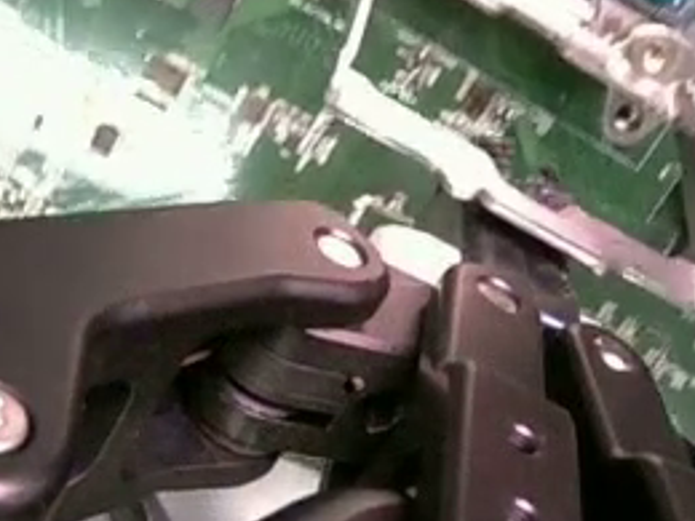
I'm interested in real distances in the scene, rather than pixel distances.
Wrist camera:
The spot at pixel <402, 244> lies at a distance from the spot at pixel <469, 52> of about 6.3 centimeters.
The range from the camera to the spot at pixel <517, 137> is 19.6 centimeters.
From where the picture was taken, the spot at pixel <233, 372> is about 10.8 centimeters away.
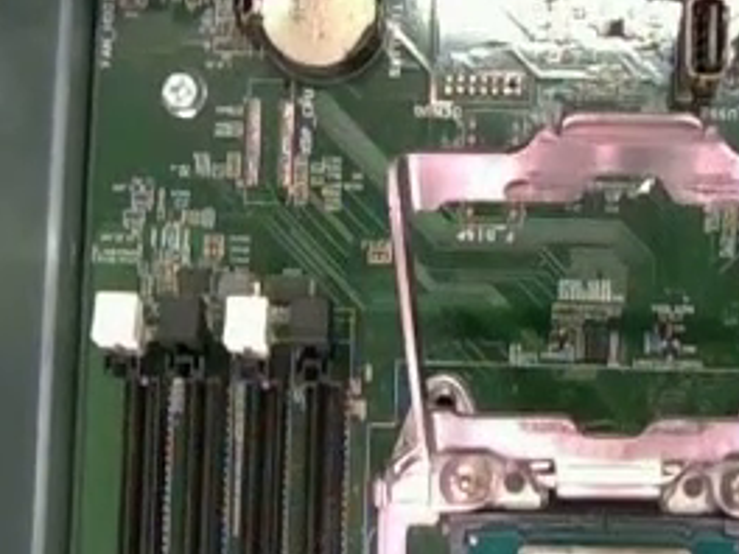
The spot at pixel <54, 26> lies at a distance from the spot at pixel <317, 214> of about 5.3 centimeters.
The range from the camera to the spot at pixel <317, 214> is 19.5 centimeters.
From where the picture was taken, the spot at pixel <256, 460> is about 19.1 centimeters away.
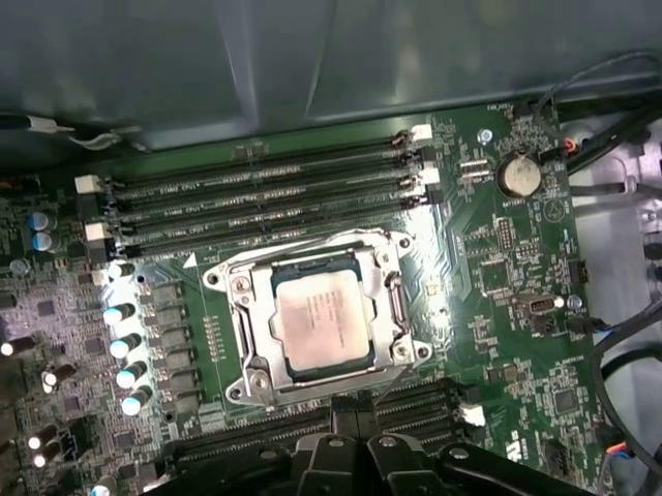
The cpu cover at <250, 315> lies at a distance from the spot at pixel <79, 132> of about 10.3 centimeters.
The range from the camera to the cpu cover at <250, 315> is 19.0 centimeters.
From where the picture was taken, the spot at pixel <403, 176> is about 19.9 centimeters away.
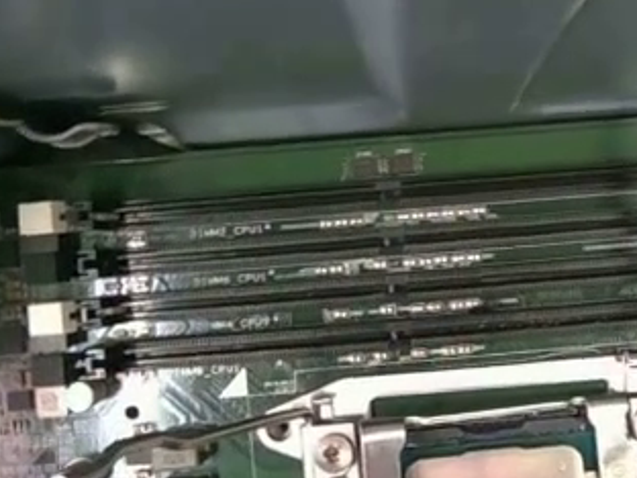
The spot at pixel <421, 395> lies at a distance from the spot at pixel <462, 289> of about 2.5 centimeters.
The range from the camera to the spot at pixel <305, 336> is 18.1 centimeters.
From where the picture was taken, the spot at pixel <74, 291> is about 17.5 centimeters away.
